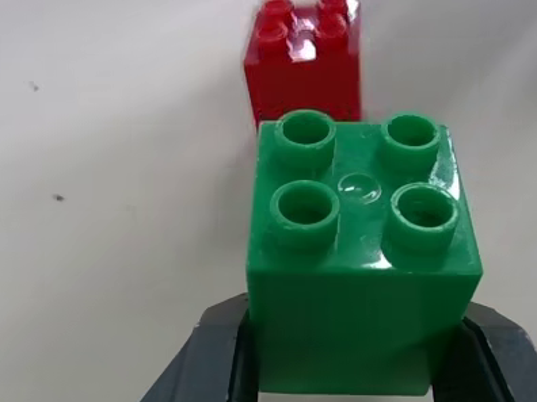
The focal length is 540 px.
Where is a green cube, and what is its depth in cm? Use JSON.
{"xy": [366, 270], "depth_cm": 7.1}
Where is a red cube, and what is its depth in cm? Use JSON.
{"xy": [303, 46], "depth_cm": 15.5}
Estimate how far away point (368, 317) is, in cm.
7.8
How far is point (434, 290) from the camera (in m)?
0.073
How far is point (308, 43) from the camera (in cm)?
15.6
